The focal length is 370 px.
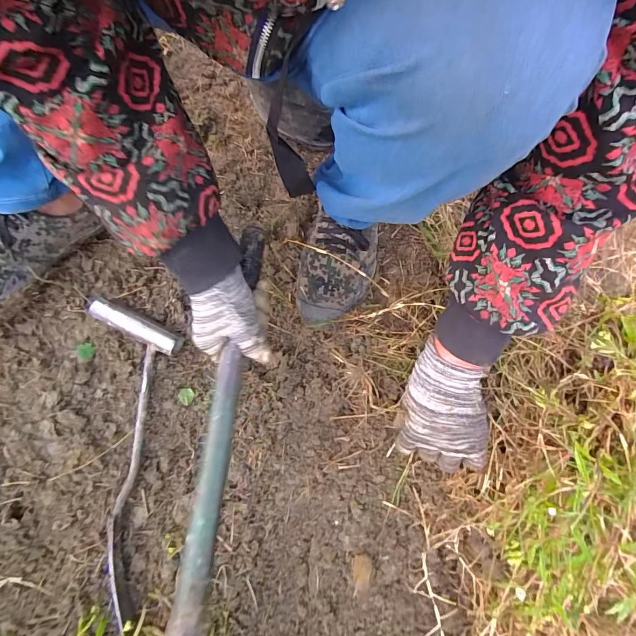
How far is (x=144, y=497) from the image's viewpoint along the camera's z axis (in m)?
0.446

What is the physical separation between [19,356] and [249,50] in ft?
1.436

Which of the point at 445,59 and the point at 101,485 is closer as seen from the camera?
the point at 445,59

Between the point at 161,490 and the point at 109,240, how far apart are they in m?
0.326

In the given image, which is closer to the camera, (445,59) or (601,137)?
(445,59)

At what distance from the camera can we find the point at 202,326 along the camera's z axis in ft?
1.223

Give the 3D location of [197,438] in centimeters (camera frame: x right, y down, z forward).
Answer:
(-13.9, 13.7, 47.0)

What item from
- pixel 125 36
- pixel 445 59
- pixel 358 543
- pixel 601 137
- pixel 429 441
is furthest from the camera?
pixel 358 543

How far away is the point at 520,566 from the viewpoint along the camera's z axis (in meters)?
0.369

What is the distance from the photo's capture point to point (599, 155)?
0.676 ft

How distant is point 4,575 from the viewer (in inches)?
16.96

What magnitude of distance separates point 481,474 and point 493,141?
34.5 centimetres

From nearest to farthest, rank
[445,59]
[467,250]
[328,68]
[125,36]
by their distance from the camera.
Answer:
1. [445,59]
2. [328,68]
3. [125,36]
4. [467,250]

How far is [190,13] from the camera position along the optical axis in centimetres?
27.7

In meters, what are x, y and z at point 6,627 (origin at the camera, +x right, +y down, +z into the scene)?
(-0.300, 0.295, 0.420)

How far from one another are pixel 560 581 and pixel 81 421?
51.2 cm

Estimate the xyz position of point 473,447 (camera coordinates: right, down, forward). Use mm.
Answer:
(150, 121, 365)

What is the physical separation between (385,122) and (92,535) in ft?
1.624

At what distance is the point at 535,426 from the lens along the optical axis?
38.1 centimetres

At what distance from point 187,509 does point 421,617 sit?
267mm

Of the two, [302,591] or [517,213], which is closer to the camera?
[517,213]

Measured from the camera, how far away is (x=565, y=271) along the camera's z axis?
27.6 cm

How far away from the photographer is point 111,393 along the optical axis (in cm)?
48.1
